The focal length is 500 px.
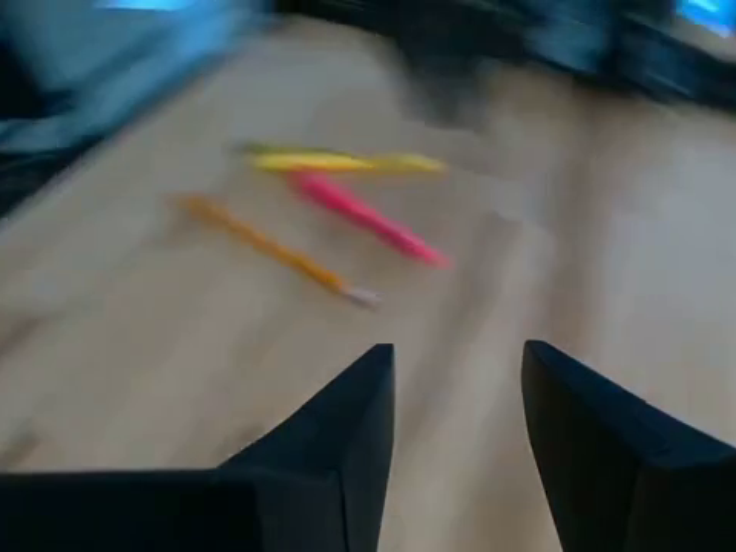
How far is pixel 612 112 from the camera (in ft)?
1.45

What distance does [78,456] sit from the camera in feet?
0.87

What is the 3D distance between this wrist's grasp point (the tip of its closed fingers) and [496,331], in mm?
201

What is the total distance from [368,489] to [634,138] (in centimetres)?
44.0

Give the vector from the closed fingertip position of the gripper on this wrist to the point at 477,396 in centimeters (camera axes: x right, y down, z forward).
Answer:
(4.1, 4.8, 16.6)

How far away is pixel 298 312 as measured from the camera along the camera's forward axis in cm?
31.6

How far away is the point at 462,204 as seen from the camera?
37.2cm

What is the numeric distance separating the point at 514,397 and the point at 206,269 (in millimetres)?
213

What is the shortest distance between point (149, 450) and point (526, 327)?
0.22 metres

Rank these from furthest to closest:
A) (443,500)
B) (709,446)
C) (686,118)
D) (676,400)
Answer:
(686,118)
(676,400)
(443,500)
(709,446)

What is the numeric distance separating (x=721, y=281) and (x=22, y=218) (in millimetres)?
492

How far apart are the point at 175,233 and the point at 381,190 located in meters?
0.15

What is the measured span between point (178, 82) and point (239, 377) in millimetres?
333

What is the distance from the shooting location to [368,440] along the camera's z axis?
7.5 centimetres

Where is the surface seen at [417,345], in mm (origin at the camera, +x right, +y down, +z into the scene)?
(30, 42, 296)

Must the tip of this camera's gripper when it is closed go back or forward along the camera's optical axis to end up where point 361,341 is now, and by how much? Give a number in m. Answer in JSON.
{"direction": "forward", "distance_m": 0.193}

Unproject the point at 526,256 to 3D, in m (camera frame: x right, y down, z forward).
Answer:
(0.110, -0.013, 0.336)

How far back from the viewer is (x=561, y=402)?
0.08 metres

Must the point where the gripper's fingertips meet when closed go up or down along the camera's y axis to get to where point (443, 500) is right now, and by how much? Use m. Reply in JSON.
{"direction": "down", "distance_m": 0.090}

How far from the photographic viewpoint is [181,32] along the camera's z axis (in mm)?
551

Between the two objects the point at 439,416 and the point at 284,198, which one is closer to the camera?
the point at 439,416

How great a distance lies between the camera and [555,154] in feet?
1.33

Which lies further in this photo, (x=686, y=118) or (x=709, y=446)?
(x=686, y=118)

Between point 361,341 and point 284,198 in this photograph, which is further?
point 284,198

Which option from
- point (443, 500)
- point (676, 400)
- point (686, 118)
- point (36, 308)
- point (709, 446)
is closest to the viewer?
point (709, 446)

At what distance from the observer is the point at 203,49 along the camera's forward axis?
1.727ft

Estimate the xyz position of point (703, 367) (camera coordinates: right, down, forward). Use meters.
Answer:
(0.197, 0.054, 0.276)
